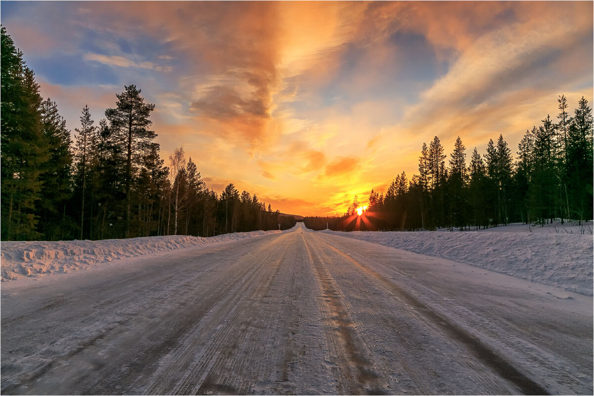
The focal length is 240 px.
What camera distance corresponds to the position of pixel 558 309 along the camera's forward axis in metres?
4.44

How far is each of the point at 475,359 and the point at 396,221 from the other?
6689cm

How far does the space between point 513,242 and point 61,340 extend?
1365 cm

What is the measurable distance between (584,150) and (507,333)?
45.0 m

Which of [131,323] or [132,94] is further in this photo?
[132,94]

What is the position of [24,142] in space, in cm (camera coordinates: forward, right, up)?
(1753, -1987, 407)

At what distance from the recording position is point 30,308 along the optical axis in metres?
4.16

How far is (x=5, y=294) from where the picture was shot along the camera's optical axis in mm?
4945

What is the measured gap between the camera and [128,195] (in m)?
21.9

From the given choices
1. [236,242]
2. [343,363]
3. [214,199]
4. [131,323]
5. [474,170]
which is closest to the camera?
[343,363]

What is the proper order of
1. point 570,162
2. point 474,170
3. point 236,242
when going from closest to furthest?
1. point 236,242
2. point 570,162
3. point 474,170

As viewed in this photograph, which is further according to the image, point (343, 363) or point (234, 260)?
point (234, 260)

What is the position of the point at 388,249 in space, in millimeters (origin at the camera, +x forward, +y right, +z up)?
(15172, 5772, -3245)

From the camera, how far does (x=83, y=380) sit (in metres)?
2.18

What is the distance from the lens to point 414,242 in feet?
53.1

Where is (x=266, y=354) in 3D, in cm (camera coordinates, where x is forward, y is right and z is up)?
(262, -33, -171)

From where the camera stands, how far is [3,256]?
7.00 metres

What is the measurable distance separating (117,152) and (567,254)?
94.3 feet

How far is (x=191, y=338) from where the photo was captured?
2.99m

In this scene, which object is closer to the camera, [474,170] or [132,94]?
[132,94]

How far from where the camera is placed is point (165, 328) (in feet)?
10.8

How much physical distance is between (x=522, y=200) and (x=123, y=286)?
213 feet

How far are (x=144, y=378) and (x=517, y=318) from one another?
5222mm
